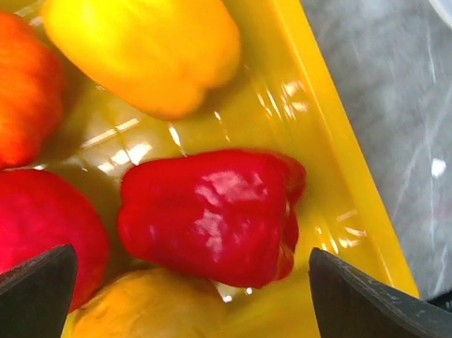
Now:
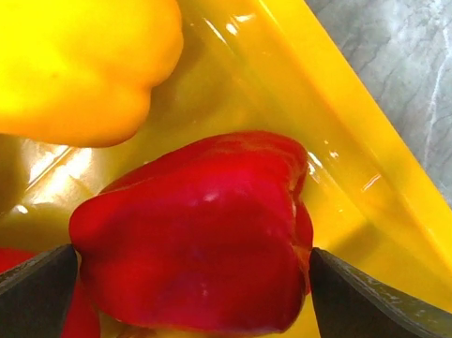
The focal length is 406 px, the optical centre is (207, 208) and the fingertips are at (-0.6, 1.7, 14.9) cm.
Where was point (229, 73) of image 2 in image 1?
[263, 108]
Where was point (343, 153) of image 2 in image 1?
[332, 187]
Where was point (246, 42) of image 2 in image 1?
[281, 91]
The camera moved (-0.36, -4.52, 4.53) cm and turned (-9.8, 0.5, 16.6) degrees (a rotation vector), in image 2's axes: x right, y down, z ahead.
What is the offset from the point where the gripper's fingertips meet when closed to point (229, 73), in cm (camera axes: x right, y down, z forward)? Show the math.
Match in image 1: (263, 108)
Lens distortion: small
With the camera's turn undone = (263, 108) rotated by (9.8, -0.5, -16.6) degrees = (220, 19)
Shift in y = 19 - 73 = -54 px
Pixels from centre = 19 - 208 = -189 px
Depth = (focal length · move down - pixels from centre · move ahead) / shift = (406 · (-4.52) - (-189) · 4.53) / (-54) = (-1835.12 - (-856.17)) / (-54) = -978.95 / (-54) = 18.1 cm
Right of the camera = (x - centre x) · depth / focal length = (229 - 207) · 18.1 / 406 = 1.0 cm
Down from the camera = (y - centre y) · depth / focal length = (73 - 208) · 18.1 / 406 = -6.0 cm
Offset = (right, down, depth) - fingertips = (1.0, -6.0, 18.1) - (-0.6, 1.7, 14.9) = (1.6, -7.7, 3.2) cm
Between the fingers? no
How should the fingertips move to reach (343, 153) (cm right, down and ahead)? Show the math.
Match in image 1: (332, 187)
Lens distortion: small
With the camera's turn undone = (332, 187) rotated by (9.8, -0.5, -16.6) degrees = (310, 81)
Shift in y = 81 - 153 = -72 px
Pixels from centre = 81 - 208 = -127 px
Depth = (focal length · move down - pixels from centre · move ahead) / shift = (406 · (-4.52) - (-127) · 4.53) / (-72) = (-1835.12 - (-575.31)) / (-72) = -1259.81 / (-72) = 17.5 cm
Right of the camera = (x - centre x) · depth / focal length = (343 - 207) · 17.5 / 406 = 5.9 cm
Down from the camera = (y - centre y) · depth / focal length = (153 - 208) · 17.5 / 406 = -2.4 cm
Offset = (right, down, depth) - fingertips = (5.9, -2.4, 17.5) - (-0.6, 1.7, 14.9) = (6.5, -4.1, 2.6) cm
Between the fingers? no
